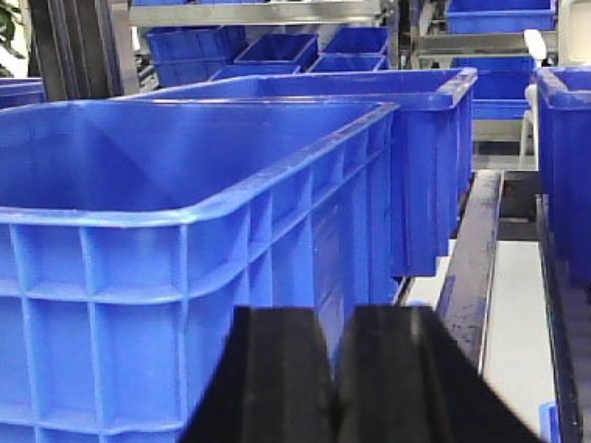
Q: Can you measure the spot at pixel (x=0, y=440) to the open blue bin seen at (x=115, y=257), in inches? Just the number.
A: 3.8
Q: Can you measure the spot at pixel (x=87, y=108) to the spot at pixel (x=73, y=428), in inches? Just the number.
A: 18.5
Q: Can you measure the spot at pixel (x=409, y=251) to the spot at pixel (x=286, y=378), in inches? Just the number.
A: 23.0
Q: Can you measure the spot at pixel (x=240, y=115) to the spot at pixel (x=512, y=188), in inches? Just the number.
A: 20.9
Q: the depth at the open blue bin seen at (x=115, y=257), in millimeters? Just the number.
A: 267
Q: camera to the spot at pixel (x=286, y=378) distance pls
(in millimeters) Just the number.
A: 100
